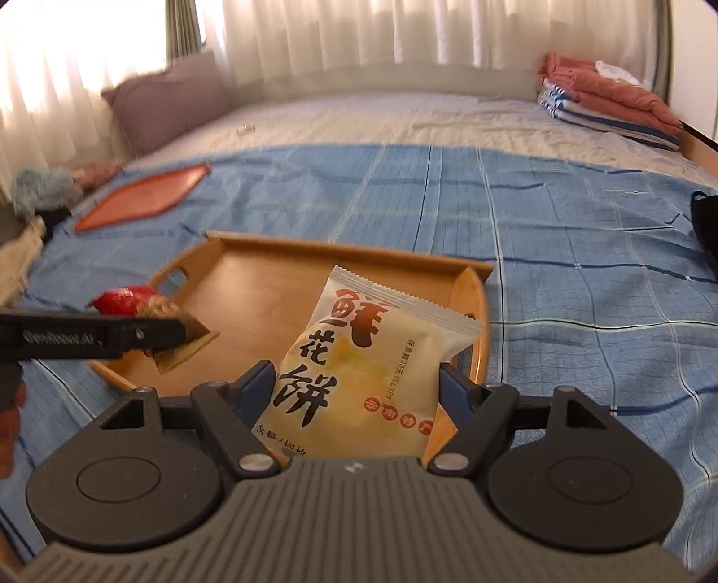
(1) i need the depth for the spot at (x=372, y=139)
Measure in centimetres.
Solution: Estimated at 76.4 centimetres.
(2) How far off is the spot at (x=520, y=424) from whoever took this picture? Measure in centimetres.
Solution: Roughly 8.0 centimetres from the viewpoint.
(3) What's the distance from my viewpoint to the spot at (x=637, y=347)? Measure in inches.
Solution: Roughly 9.3 inches from the viewpoint.
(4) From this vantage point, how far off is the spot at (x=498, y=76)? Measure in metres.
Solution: Estimated at 1.127 metres.
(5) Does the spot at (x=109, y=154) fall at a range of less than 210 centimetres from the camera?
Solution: Yes.
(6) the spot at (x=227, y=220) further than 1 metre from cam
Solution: No.
